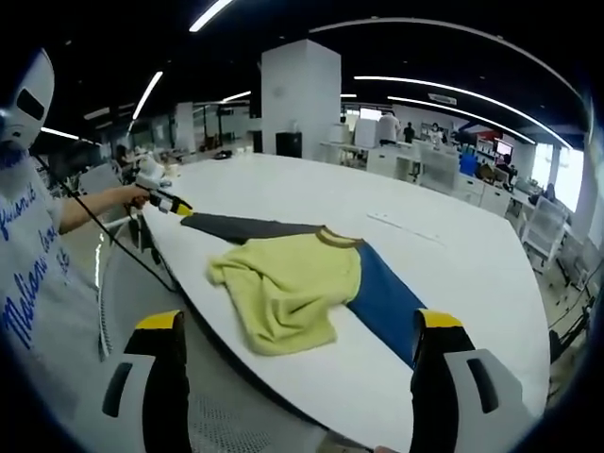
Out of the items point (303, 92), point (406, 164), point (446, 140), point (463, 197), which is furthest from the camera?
point (446, 140)

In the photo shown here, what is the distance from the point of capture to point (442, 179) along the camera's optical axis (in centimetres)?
148.4

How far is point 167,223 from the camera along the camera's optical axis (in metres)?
0.604

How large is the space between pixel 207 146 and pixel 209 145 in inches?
2.75

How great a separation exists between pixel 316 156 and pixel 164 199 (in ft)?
9.727

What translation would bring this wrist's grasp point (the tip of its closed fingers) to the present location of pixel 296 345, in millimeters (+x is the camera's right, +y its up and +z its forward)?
(-15, -124, 136)

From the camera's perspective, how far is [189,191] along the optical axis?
2.917ft

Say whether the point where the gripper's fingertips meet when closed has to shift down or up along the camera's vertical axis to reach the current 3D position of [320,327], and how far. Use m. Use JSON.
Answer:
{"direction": "down", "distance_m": 0.105}

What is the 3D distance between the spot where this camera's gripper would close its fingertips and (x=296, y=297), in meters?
0.183

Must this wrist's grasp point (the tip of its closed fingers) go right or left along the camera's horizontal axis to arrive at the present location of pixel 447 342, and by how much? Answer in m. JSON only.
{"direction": "right", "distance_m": 0.057}

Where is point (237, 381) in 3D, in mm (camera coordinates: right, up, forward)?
(-96, -240, 230)

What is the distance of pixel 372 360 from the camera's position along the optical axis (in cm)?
23.6

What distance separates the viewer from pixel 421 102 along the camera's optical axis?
14.621ft

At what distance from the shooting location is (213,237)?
1.741 feet

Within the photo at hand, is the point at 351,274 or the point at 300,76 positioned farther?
the point at 300,76

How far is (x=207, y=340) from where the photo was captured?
29.0 centimetres

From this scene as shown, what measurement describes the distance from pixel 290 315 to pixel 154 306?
1.018 feet

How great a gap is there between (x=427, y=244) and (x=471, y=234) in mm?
266

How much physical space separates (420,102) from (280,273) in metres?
6.833

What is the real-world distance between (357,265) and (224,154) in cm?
159.2

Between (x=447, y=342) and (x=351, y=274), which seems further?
(x=351, y=274)

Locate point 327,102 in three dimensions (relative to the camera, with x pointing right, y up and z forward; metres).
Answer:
(0.488, 2.124, 2.907)

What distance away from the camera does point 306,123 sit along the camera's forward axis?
2.776 meters

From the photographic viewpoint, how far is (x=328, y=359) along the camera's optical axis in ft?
0.809

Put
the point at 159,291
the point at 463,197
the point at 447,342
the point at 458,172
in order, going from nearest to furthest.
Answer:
the point at 447,342 → the point at 159,291 → the point at 458,172 → the point at 463,197

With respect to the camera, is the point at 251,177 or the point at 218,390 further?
the point at 251,177

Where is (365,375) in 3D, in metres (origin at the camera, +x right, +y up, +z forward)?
(0.095, -0.213, 0.217)
